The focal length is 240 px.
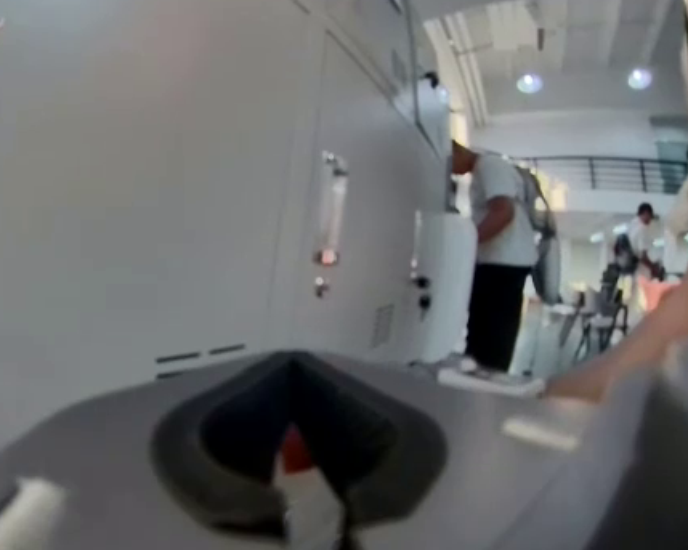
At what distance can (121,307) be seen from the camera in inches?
3.76

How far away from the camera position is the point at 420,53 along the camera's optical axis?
1.496 ft

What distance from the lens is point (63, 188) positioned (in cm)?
6.0

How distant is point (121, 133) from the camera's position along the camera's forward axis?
75mm

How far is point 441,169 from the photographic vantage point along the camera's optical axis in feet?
2.12

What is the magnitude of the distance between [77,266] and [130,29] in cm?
13.7

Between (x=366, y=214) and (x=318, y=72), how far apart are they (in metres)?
0.17

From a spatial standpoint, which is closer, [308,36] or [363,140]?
[308,36]

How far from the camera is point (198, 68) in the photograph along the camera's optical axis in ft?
0.32

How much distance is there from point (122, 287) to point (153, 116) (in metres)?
0.10

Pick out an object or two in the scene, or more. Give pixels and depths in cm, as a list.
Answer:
- door (125,175): 8.4 cm

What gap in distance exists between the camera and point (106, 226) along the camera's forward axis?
8.2cm

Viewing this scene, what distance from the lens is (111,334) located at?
93 mm

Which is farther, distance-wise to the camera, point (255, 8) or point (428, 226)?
point (428, 226)

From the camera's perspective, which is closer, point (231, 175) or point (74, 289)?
point (74, 289)

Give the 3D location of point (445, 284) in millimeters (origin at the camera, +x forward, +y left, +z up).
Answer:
(740, -305, -34)

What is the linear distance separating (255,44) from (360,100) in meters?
0.16

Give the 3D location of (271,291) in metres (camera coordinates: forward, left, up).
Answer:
(0.186, 0.056, -0.014)
